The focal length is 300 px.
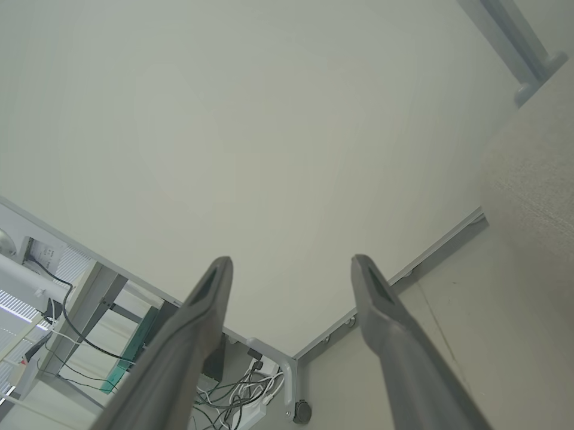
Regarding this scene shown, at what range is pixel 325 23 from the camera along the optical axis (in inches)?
20.65

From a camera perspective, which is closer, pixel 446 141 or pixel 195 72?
pixel 195 72

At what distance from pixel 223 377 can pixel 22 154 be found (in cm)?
126.2

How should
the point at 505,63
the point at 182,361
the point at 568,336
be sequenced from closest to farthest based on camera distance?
1. the point at 182,361
2. the point at 568,336
3. the point at 505,63

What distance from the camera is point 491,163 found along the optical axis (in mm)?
368

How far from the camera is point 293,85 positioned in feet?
1.87

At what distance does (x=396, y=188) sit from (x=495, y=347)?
0.36m

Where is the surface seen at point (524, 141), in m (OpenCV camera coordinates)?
(0.263, -0.081, 0.324)

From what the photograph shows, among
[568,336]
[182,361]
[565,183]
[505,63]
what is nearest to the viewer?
[182,361]

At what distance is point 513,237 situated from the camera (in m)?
0.34

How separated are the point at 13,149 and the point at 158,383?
82.1cm

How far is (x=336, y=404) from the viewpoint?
0.76 metres

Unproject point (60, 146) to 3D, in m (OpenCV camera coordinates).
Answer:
(-0.485, -0.147, 0.623)

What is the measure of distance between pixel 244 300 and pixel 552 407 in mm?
649

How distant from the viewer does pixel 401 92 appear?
1.893 ft

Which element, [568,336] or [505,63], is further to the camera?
[505,63]

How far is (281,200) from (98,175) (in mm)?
411

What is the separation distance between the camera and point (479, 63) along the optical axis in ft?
1.81

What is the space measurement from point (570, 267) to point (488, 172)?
0.524 ft

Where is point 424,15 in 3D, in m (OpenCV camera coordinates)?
(0.243, -0.355, 0.518)

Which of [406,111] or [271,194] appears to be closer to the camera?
[406,111]

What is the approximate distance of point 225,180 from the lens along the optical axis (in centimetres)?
65.8

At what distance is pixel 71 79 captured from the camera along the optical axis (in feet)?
1.85
